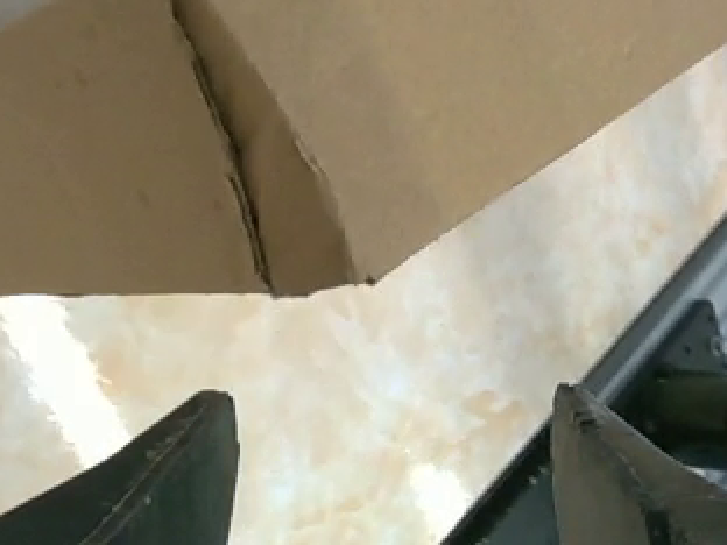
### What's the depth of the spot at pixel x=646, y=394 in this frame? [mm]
Approximately 577 mm

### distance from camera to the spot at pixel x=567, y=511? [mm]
Approximately 133 mm

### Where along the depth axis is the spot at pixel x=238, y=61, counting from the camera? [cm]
Approximately 14.7 cm

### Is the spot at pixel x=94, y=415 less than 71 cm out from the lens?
Yes

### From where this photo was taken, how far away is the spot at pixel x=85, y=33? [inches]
Approximately 6.6 in

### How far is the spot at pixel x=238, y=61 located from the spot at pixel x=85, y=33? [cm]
Approximately 3.8 cm

